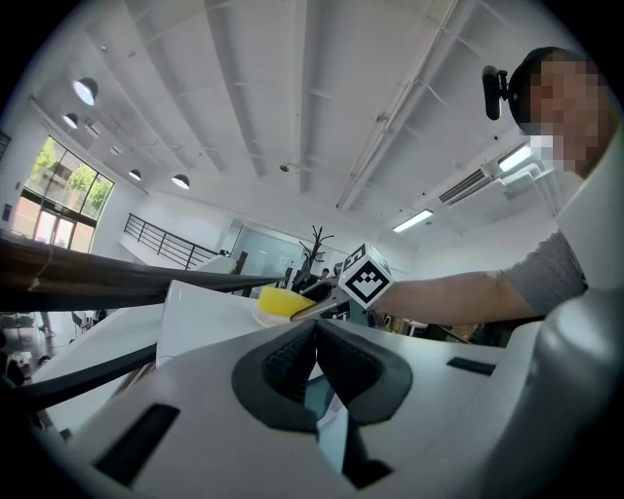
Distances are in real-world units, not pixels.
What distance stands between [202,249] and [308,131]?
427.5 cm

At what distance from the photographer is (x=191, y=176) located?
13.677 feet

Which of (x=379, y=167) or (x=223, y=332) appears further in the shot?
(x=379, y=167)

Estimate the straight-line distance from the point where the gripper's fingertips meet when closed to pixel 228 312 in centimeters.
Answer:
24.6

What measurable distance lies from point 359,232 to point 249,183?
150.37 inches

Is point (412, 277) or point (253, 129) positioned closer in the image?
point (253, 129)

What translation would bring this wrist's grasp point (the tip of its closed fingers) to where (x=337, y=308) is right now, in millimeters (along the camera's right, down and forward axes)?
(33, 47, 124)

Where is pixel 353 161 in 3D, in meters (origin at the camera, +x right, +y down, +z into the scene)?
(0.826, -1.806, 2.727)

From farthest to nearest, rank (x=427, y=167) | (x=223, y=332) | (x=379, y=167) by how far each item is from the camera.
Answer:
(x=379, y=167), (x=427, y=167), (x=223, y=332)

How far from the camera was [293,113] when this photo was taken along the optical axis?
1.92 meters

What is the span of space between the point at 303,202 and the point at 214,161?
3155mm

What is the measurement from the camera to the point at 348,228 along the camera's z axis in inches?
170.09

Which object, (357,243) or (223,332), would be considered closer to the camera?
(223,332)

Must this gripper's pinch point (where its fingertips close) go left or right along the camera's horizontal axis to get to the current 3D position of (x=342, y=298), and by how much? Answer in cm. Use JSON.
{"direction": "right", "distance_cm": 3.9}

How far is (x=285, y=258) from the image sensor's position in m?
5.00

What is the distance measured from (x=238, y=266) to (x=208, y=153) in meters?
3.45

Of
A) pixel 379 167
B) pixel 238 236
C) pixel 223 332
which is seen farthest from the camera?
pixel 238 236

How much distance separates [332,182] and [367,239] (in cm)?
194.1

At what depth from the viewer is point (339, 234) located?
427.6 cm

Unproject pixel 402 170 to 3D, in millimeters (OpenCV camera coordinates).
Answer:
(1686, -1496, 2360)

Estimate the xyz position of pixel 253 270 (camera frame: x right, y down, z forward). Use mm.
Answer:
(-2109, 767, 4907)

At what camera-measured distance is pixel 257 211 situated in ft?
13.84

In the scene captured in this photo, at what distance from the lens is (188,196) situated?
4.08m

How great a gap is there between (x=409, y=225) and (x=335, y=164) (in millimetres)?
2132

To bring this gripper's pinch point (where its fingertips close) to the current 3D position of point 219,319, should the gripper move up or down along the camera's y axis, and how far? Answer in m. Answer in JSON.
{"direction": "down", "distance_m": 0.068}

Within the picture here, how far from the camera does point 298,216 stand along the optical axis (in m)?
4.29

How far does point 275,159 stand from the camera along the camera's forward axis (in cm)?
341.9
